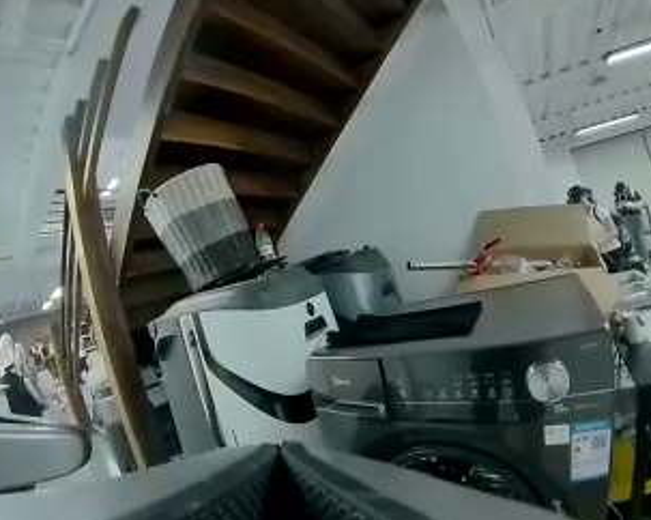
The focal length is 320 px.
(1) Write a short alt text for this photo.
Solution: Cluttered appliances beneath a wooden staircase
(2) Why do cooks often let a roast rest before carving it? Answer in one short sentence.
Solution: Resting helps the meat hold on to its juices when it is cut.
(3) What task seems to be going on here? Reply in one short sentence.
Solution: It isn't clear, as the gripper isn't visibly holding anything and is just facing some stored items.
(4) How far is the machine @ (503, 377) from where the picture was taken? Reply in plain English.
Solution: Along the camera's viewing axis, the machine @ (503, 377) is 0.48 m out.
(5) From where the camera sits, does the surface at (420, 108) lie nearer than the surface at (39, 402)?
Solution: yes
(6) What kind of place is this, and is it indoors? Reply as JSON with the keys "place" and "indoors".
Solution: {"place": "large workshop or warehouse-like room", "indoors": true}
